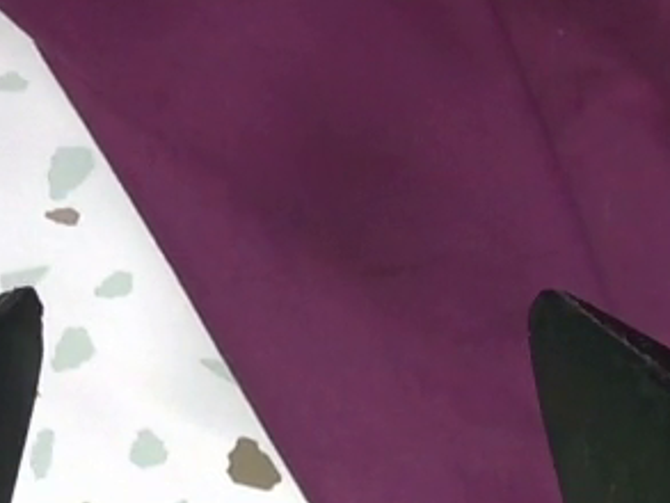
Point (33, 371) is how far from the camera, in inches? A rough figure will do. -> 6 in
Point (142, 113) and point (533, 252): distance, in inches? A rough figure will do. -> 4 in
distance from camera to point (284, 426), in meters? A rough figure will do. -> 0.25 m
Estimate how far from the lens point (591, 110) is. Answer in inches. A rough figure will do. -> 8 in
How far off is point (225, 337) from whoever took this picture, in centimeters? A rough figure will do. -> 24 cm
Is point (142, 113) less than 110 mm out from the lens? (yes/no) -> no
